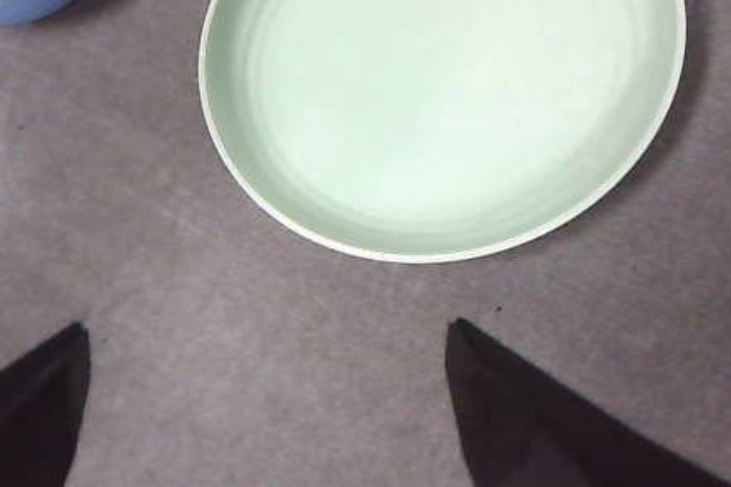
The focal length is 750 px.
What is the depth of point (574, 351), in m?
0.283
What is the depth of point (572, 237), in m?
0.297
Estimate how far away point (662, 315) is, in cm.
27.8
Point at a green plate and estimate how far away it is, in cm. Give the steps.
Position in the image: (441, 40)
Endpoints: (201, 48), (683, 48)
Size in pixels = 683 - 201 = 482 px
Actual size ≈ 19.9 cm
Distance from the camera = focal length × actual size / size in pixels = 750 × 19.9 / 482 = 31.0 cm
